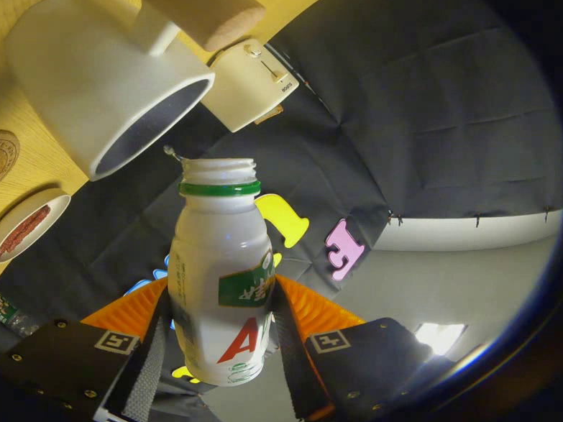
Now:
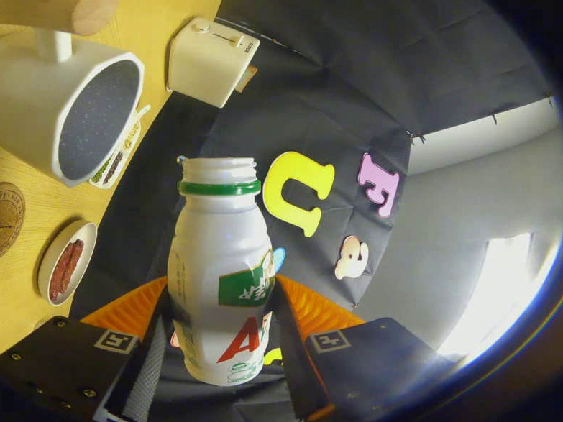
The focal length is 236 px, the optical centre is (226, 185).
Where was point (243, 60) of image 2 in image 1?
[276, 98]
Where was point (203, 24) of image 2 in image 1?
[256, 47]
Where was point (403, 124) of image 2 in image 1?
[388, 202]
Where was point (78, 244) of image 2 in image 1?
[45, 209]
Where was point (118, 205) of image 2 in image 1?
[96, 185]
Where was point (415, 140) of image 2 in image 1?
[392, 220]
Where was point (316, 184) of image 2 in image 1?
[287, 232]
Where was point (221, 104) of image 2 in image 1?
[234, 129]
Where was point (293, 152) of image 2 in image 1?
[278, 196]
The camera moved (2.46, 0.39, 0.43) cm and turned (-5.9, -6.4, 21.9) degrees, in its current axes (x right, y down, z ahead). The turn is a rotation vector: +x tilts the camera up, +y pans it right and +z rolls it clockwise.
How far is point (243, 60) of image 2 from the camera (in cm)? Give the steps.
In image 1: (276, 98)
Lens distortion: too large to triangulate
Depth: about 39.2 cm
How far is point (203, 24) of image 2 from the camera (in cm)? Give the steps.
In image 1: (256, 47)
Lens distortion: too large to triangulate
Depth: about 36.7 cm
